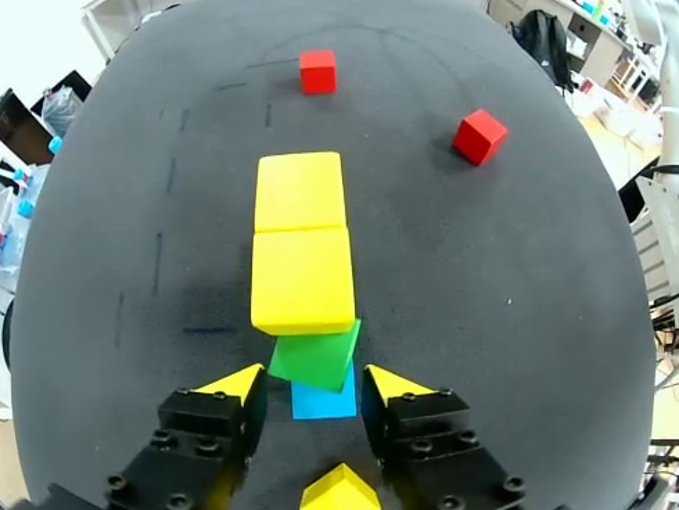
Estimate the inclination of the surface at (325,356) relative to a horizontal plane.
approx. 2 degrees
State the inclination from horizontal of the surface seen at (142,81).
approx. 0 degrees
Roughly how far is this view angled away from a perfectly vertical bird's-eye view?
approx. 20 degrees
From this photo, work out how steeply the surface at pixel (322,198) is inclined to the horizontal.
approx. 1 degree
